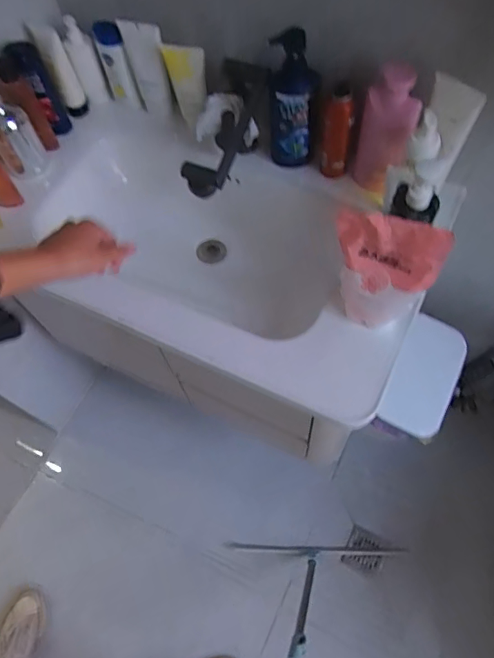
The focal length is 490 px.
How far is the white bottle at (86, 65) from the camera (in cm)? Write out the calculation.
Edge pixels: (65, 15), (103, 104)
Actual size: about 19.2 cm
Size in pixels = sqrt((103 - 65)^2 + (104 - 15)^2) = 97 px
Depth = focal length * actual size / size in pixels = 490 * 19.2 / 97 = 97.0 cm
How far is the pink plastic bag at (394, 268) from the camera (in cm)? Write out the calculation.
Edge pixels: (375, 212), (375, 327)
Actual size: about 15.4 cm
Size in pixels = 327 - 212 = 115 px
Depth = focal length * actual size / size in pixels = 490 * 15.4 / 115 = 65.6 cm
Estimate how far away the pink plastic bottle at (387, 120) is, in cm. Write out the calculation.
Edge pixels: (404, 64), (376, 195)
Actual size: about 21.3 cm
Size in pixels = sqrt((404 - 376)^2 + (195 - 64)^2) = 134 px
Depth = focal length * actual size / size in pixels = 490 * 21.3 / 134 = 77.9 cm
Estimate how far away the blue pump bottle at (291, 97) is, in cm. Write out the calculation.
Edge pixels: (293, 26), (293, 166)
Actual size: about 23.5 cm
Size in pixels = 166 - 26 = 140 px
Depth = focal length * actual size / size in pixels = 490 * 23.5 / 140 = 82.2 cm
